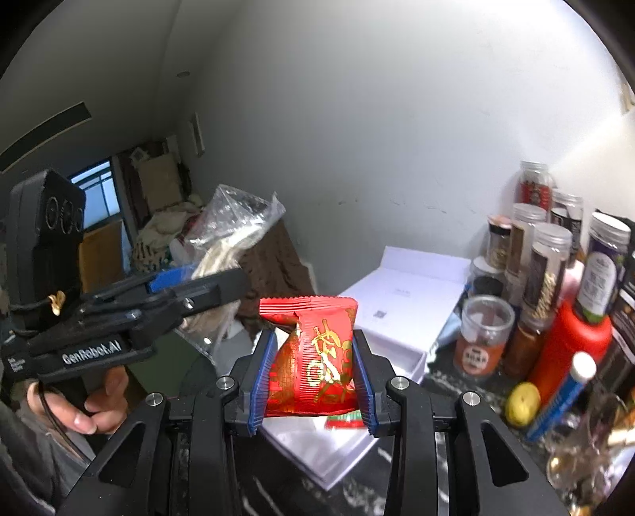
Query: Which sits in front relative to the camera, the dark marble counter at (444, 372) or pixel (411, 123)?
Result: the dark marble counter at (444, 372)
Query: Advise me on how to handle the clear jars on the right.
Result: Grip gently around the body and keep upright.
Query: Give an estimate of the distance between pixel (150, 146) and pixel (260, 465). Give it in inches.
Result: 140.9in
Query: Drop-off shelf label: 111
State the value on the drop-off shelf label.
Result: The drop-off shelf label is 111.
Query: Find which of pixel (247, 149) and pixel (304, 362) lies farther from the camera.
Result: pixel (247, 149)
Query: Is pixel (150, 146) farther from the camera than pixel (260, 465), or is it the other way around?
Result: pixel (150, 146)
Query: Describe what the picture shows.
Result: A black gripper holds a shiny red packet above a dark counter with an open white box, while spice jars and bottles crowd the right side and a hand holds another black device on the left.
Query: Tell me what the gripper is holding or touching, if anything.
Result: It is holding a small shiny red packet with gold markings.
